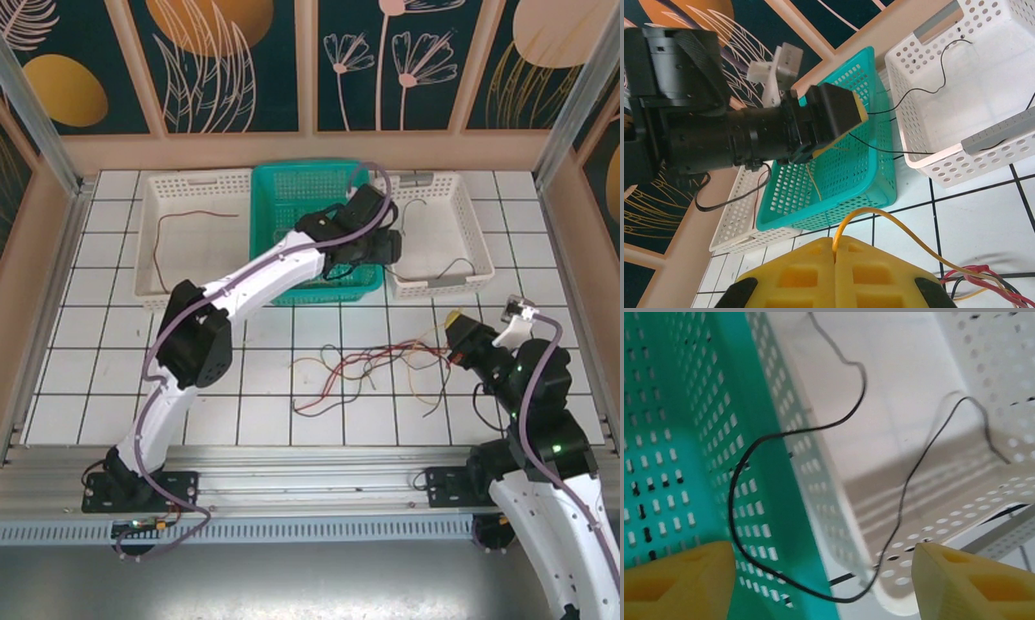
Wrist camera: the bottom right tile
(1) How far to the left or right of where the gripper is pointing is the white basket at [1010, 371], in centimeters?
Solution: 16.3 to the right
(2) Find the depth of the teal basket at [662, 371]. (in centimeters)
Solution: 21.7
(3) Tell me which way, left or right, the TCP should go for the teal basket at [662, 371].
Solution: left
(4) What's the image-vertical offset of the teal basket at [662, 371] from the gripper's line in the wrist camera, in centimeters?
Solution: 2.1 up
